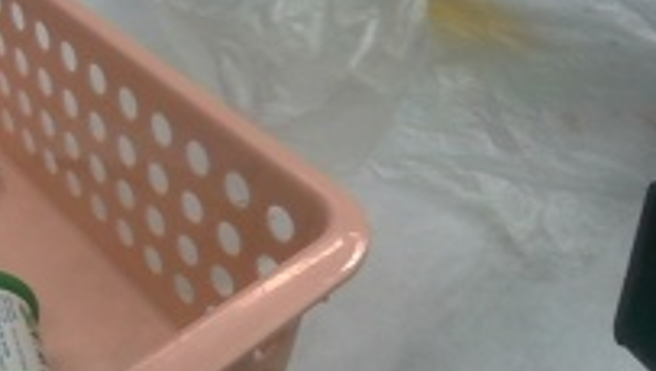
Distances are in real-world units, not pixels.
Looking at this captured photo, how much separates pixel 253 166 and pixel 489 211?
153 mm

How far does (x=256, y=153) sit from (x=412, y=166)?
0.15 metres

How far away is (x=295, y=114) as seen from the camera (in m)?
0.32

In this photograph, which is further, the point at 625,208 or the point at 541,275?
the point at 625,208

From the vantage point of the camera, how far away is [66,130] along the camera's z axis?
0.718 ft

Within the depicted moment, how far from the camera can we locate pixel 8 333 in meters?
0.16

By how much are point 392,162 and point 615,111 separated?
134 millimetres

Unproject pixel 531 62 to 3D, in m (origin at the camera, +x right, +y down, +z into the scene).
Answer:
(0.106, -0.064, 0.396)

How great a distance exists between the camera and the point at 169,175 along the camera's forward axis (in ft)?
0.61

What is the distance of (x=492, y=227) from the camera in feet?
0.93

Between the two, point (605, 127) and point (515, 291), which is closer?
point (515, 291)

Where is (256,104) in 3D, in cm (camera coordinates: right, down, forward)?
(-3.3, -3.5, 31.5)

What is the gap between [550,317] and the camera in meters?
0.25

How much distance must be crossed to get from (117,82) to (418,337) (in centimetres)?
12.5

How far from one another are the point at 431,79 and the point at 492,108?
1.29 inches

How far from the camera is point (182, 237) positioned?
7.57 inches

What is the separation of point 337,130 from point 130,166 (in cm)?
13.2

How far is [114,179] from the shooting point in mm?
208

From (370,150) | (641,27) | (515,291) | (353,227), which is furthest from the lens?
(641,27)

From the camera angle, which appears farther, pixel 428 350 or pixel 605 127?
pixel 605 127

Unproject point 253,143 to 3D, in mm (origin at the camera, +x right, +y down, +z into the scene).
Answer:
(-17, -9, 161)

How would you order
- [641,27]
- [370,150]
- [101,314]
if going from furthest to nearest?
[641,27]
[370,150]
[101,314]

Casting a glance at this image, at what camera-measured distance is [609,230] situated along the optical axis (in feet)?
0.97
